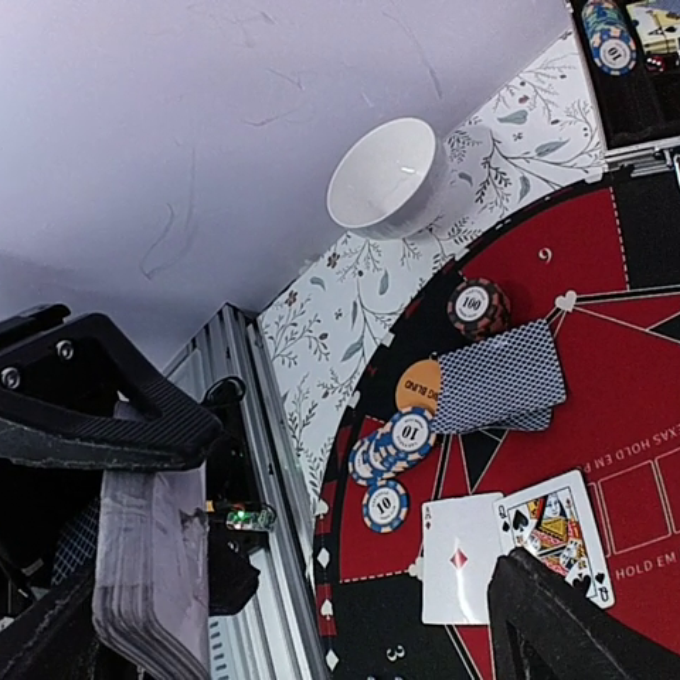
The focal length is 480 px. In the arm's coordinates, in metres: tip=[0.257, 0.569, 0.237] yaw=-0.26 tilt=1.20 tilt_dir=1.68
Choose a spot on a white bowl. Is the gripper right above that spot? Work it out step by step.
White bowl: at (384, 177)
Spot straight below the gripper: (307, 584)
Error right in the picture ~ -0.051 m, after correcting for the viewing angle (in raw pixels, the point is right of the landing spot)
Error up in the picture ~ 0.355 m
Picture right, in the arm's axes = (cos(yaw), sin(yaw)) = (cos(-0.26), sin(-0.26)) = (0.966, -0.257)
Picture up, in the arm's axes = (-sin(yaw), cos(yaw)) = (0.257, 0.966)
Move = error right * picture right + error up * picture up = -0.051 * (0.966, -0.257) + 0.355 * (0.257, 0.966) = (0.042, 0.356) m
New position = tip + move = (0.257, 0.569) + (0.042, 0.356) = (0.299, 0.925) m
Length of the move = sqrt(0.042**2 + 0.356**2) = 0.358 m
Lined up (within 0.02 m)? 0.358 >= 0.02, so no
